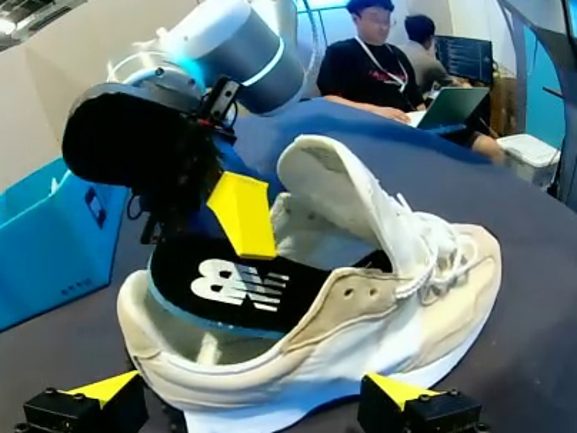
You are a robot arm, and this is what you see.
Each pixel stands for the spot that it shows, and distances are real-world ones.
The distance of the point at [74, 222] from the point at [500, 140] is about 1.82 meters.
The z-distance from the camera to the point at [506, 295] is 0.22 meters.
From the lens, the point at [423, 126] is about 1.05 meters away.
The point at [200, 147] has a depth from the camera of 0.17 meters.
